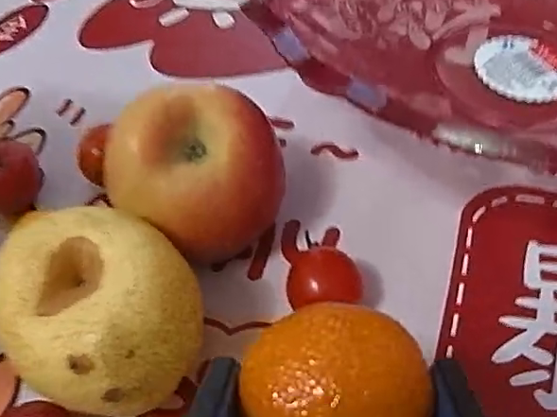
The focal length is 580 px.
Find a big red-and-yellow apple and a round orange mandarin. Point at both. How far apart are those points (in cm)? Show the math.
Big red-and-yellow apple: pixel (196, 172), depth ≈ 19.3 cm
Round orange mandarin: pixel (334, 397), depth ≈ 10.0 cm
Difference in the image plane ≈ 6.8 cm
Depth difference = 19.3 - 10.0 = 9.3 cm
Straight-line distance = √(difference in the image plane² + depth difference²) = √(6.8² + 9.3²) = 11.5 cm
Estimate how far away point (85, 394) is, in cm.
15.2
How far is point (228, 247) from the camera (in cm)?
20.7
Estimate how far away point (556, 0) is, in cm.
32.3
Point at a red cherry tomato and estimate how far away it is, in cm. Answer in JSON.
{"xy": [323, 279], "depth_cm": 19.6}
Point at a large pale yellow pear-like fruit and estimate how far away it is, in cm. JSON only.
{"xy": [95, 310], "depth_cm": 15.3}
